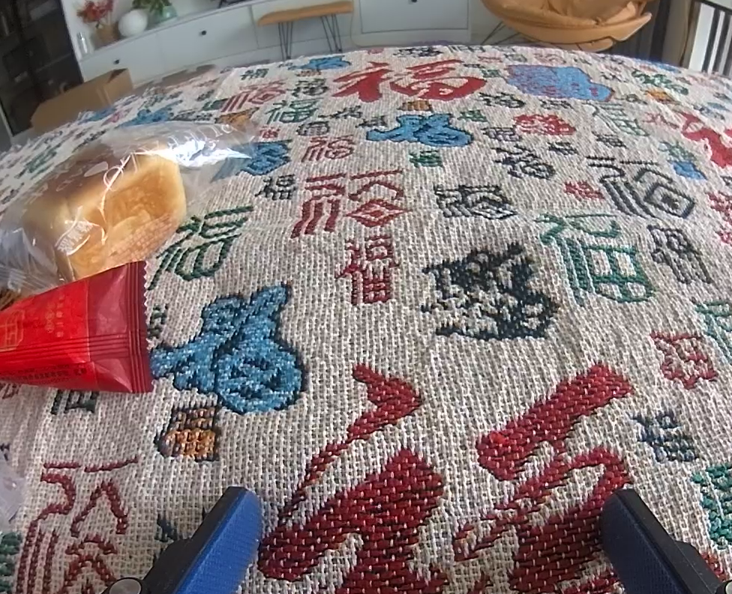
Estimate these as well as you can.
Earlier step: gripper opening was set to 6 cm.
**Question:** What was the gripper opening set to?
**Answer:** 6 cm

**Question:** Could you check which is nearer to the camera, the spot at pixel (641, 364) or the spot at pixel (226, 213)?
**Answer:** spot at pixel (641, 364)

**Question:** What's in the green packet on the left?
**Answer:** The packet is red; its contents aren't visible.

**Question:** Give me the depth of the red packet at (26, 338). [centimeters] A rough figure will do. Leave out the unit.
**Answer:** 12

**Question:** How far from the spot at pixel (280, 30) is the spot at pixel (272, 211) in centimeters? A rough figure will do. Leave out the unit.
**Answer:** 251

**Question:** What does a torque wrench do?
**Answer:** It tightens a bolt or nut to a chosen torque.

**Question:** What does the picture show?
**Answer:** A gripper's blue-and-black fingers reach over a woven cloth covered in colourful Chinese characters, with a red packet and wrapped bread at the left.

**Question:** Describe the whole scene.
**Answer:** A beige woven cloth with red, blue, green and black character designs fills most of the view, with a red packet and bread in clear plastic lying on its left side. Two gripper fingers show at the bottom edge. Behind the cloth are white cabinets, a cardboard box and a tan rounded seat.

